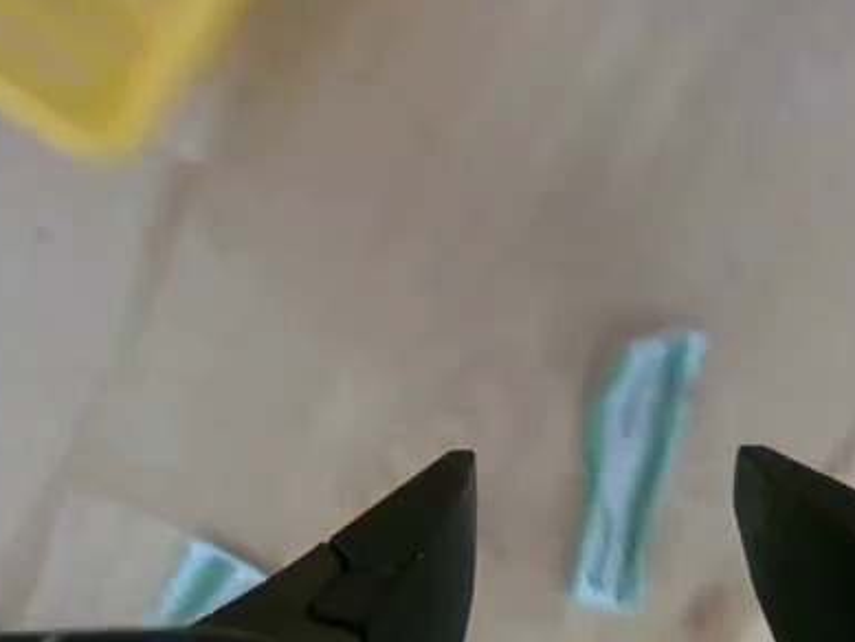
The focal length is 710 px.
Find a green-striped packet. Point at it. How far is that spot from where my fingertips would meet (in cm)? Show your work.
Where the fingertips would meet: pixel (601, 472), depth ≈ 11.0 cm
Green-striped packet: pixel (631, 469), depth ≈ 19.6 cm
Forward = object depth - fingertip depth = 19.6 - 11.0 = 8.6 cm
Right of the fingertips ≈ 1.6 cm
Down from the fingertips ≈ 1.4 cm
Distance = √(forward² + right² + down²) = √(8.6² + 1.6² + 1.4²) = 8.9 cm
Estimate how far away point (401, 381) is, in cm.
18.4
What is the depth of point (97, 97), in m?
0.11
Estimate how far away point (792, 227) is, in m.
0.18
